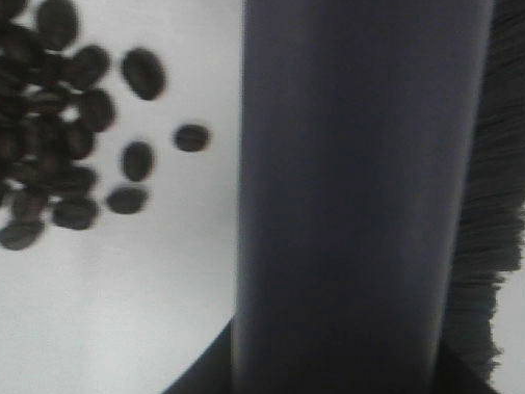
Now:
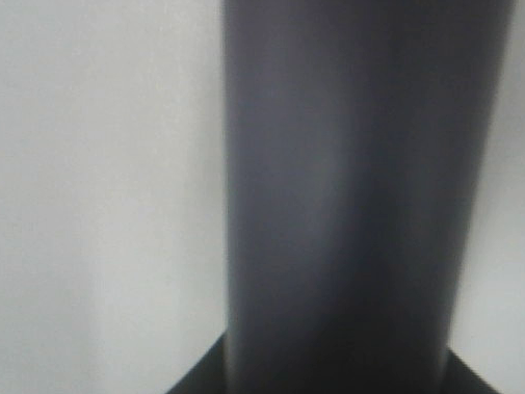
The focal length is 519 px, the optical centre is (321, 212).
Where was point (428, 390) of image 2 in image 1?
on the gripper
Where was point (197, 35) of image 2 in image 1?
out of view
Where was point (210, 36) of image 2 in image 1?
out of view
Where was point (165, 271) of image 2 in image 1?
out of view
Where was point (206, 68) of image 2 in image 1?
out of view
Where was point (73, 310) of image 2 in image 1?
[523, 320]
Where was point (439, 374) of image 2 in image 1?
on the gripper
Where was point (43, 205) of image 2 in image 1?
out of view
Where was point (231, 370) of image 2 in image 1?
on the gripper
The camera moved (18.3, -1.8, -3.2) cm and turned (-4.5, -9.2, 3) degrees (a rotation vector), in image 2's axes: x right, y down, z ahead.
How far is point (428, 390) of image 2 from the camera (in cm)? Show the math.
In image 1: it moves with the camera, so can't triangulate
Depth by eye: about 8.5 cm
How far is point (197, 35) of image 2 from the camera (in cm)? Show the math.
In image 1: out of view, so can't triangulate
Depth by eye: about 14.5 cm
